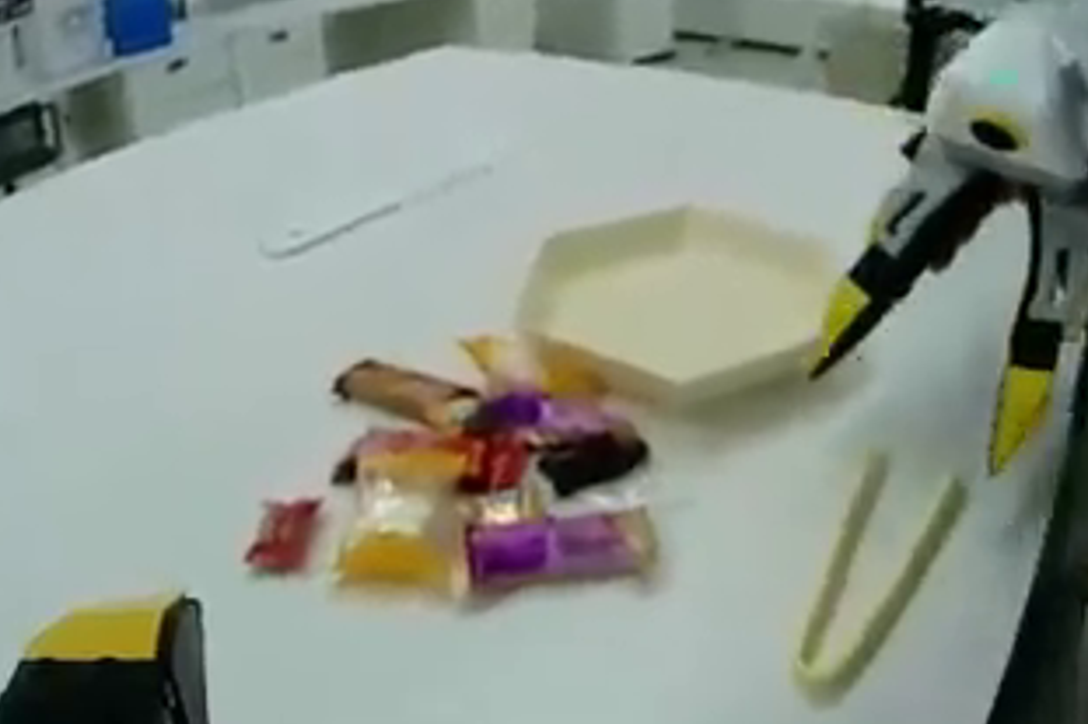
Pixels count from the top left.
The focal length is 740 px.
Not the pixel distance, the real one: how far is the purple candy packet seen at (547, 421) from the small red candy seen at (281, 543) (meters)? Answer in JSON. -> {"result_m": 0.142}
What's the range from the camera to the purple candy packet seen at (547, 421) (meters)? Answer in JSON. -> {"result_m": 0.356}
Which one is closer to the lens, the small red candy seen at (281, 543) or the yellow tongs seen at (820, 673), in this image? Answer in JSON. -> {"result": "yellow tongs"}
